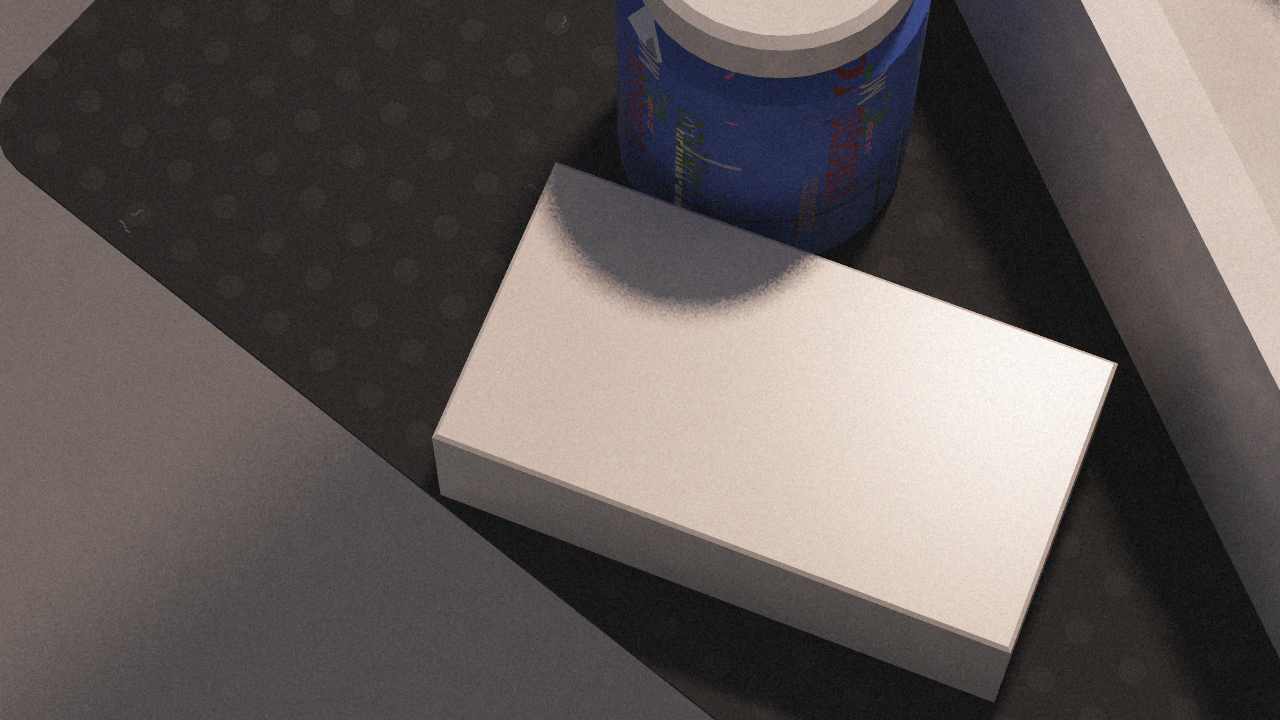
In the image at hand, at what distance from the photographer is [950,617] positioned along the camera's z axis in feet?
2.143

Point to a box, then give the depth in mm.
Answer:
(772, 429), 668 mm

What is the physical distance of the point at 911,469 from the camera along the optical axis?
26.16 inches

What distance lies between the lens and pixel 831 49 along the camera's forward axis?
632 millimetres

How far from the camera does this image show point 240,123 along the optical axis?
730 millimetres

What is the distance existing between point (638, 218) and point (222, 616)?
3.180 ft

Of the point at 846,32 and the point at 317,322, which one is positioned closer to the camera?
the point at 846,32

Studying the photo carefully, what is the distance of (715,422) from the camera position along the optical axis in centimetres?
66.8

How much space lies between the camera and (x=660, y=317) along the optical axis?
2.220 feet

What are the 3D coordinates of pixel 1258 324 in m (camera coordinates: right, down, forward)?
(0.113, -0.006, 0.631)

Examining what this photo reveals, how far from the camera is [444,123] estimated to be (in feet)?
2.395

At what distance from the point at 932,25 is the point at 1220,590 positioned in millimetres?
138

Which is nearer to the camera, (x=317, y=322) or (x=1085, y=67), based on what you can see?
(x=1085, y=67)

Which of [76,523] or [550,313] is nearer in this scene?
[550,313]

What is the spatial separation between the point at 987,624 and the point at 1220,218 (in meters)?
0.088

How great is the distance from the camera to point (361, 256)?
71.8 centimetres

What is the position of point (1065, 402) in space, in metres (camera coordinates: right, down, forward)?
(0.083, 0.008, 0.670)

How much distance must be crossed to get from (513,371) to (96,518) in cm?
99.9
